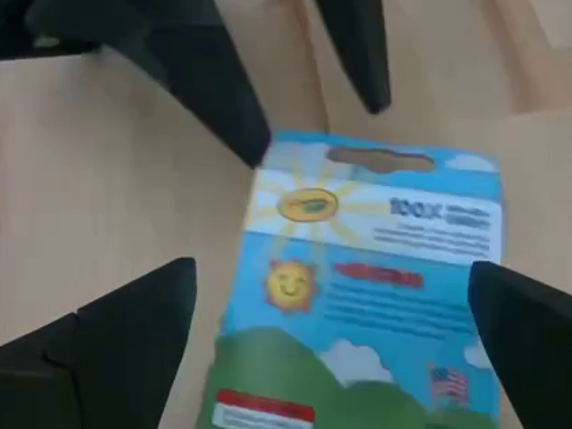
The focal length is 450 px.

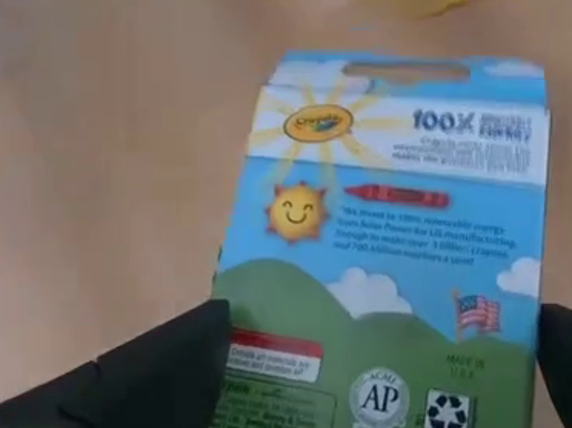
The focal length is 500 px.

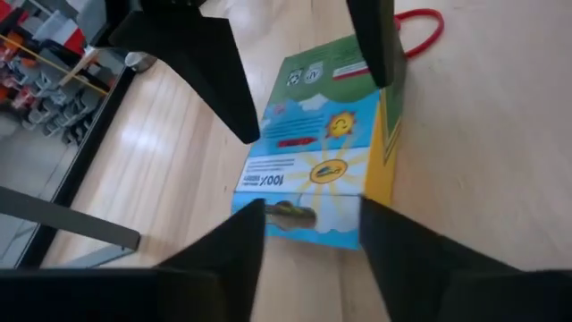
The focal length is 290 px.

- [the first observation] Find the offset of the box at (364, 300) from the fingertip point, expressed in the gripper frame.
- Right by 0.7cm, down by 1.2cm and forward by 0.8cm.
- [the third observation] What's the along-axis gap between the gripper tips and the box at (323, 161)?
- 1.3cm.
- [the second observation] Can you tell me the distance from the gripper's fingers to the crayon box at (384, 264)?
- 1.3cm.
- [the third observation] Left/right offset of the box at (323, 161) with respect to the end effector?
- Right by 0.4cm.
